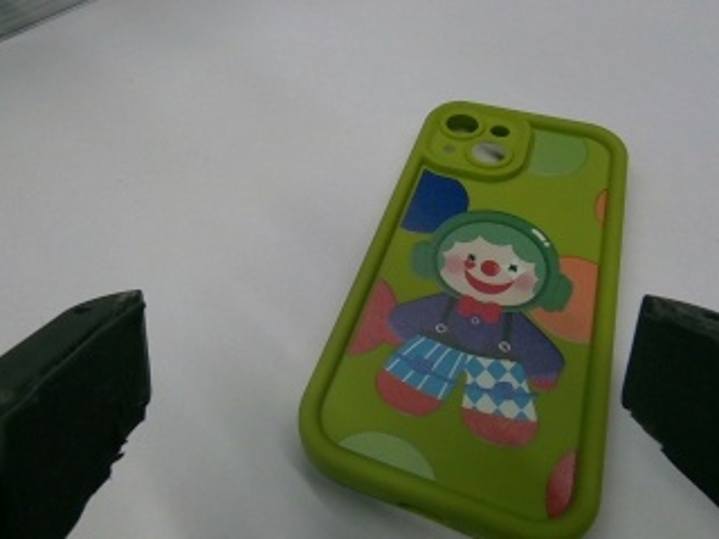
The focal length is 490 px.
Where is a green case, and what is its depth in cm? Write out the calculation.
Position in the image: (454, 405)
Edge pixels: (343, 309), (612, 330)
Span in pixels = √((612 - 343)² + (330 - 309)²) = 270 px
Actual span ≈ 7.6 cm
Depth = focal length · actual span / span in pixels = 490 · 7.6 / 270 = 13.8 cm
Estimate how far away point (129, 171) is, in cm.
20.8
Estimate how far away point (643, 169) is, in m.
0.185
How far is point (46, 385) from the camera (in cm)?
6.1
